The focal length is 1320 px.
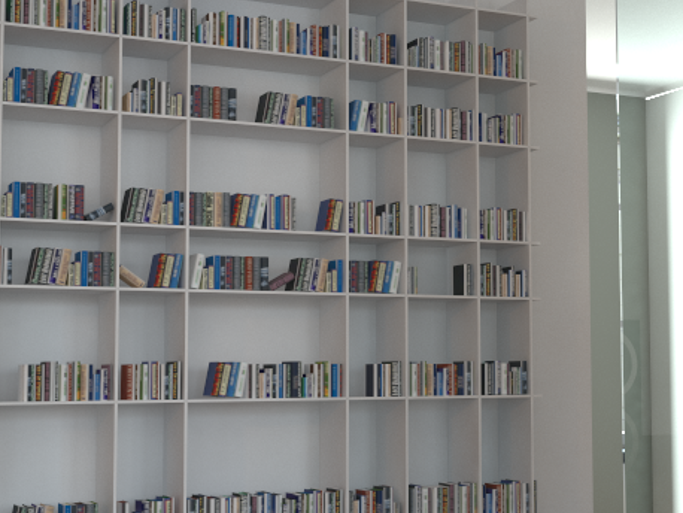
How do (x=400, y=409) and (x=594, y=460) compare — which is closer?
(x=400, y=409)

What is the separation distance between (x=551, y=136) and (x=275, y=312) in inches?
48.9

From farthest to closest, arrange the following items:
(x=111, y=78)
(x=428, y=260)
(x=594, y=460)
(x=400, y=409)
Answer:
(x=594, y=460) > (x=428, y=260) > (x=400, y=409) > (x=111, y=78)

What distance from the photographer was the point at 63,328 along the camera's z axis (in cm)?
403

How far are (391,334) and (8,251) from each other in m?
1.25

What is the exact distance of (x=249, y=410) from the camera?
4235 mm

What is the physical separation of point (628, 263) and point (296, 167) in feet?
7.57

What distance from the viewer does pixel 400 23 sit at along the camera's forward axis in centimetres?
433

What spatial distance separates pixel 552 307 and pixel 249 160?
1231 mm

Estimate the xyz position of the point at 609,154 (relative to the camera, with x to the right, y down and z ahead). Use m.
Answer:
(1.55, -0.59, 7.54)

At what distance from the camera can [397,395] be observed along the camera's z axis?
4207mm

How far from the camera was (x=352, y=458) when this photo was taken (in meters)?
4.36

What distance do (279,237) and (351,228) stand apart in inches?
9.2

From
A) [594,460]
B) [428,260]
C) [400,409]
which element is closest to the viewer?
[400,409]

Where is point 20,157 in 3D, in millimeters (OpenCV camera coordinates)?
(-956, -296, 4025)

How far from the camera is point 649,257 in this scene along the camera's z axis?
2108 mm

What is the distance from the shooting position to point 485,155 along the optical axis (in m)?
4.61

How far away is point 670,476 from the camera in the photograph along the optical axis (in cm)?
203

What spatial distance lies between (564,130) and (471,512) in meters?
1.44

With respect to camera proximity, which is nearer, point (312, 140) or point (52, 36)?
point (52, 36)

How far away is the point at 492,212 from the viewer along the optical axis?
14.4 ft

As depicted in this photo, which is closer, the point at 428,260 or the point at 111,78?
the point at 111,78

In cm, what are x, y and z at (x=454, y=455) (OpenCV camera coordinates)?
(38, 67, 444)
